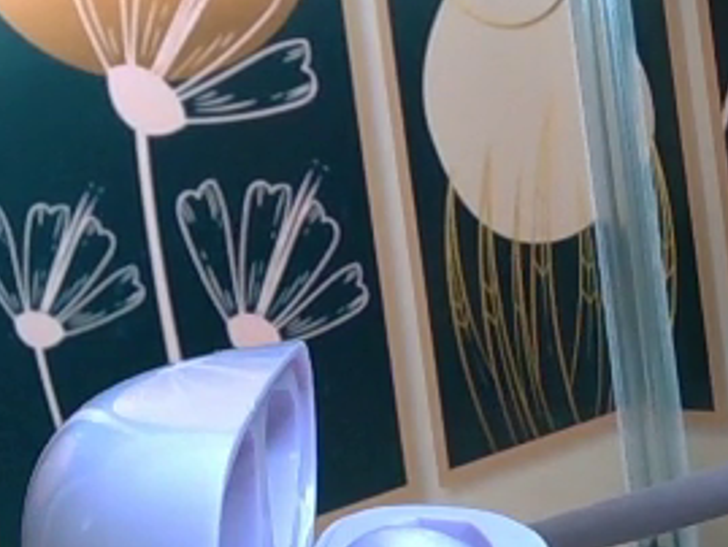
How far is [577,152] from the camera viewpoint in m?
0.945

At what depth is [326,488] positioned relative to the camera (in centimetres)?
76.2

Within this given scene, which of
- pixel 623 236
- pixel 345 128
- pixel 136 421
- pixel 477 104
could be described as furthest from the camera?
pixel 623 236

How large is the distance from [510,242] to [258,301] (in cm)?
25.1

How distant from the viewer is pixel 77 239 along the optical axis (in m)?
0.659

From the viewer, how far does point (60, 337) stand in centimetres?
65.0

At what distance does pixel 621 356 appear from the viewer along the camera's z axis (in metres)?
0.961

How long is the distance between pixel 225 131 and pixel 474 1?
270 millimetres

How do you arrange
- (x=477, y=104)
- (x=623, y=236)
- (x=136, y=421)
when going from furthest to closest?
(x=623, y=236) > (x=477, y=104) > (x=136, y=421)

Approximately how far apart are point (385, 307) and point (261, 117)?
169 millimetres

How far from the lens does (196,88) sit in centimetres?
71.4

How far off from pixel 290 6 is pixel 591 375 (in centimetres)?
41.9

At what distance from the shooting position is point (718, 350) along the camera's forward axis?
91.7cm

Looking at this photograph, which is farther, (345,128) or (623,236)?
(623,236)

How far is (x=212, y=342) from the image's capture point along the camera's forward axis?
70.8 cm

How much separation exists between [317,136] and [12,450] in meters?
0.301

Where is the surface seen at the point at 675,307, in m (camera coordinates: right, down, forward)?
(0.279, 0.030, 0.946)

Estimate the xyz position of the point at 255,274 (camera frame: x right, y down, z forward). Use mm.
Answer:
(-73, 1, 736)

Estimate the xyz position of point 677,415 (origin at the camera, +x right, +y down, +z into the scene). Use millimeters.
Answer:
(282, 127, 947)

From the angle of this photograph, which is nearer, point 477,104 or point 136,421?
point 136,421

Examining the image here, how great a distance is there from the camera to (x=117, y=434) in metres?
0.068

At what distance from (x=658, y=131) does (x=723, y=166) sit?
7.2 centimetres

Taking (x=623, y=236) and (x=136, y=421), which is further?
(x=623, y=236)
